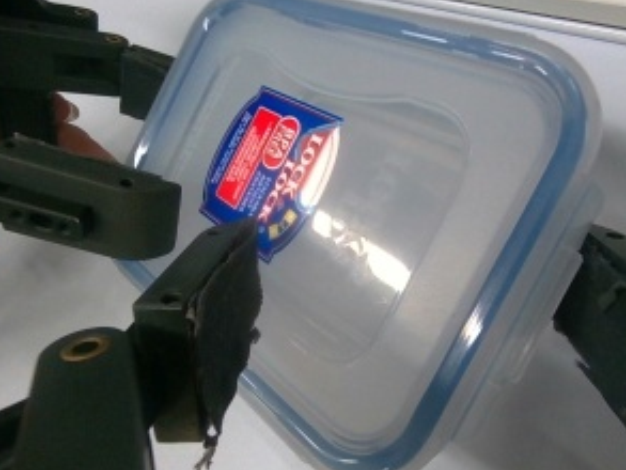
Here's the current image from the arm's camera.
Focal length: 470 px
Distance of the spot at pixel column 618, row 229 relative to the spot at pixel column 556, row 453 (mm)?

about 61 mm

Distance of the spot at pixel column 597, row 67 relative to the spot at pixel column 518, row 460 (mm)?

about 120 mm

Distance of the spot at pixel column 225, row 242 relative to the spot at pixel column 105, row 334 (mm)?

about 25 mm

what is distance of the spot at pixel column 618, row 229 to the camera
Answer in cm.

about 11.9 cm

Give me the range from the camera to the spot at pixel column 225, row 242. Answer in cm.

about 8.8 cm

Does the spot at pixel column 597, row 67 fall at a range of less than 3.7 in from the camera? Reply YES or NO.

NO

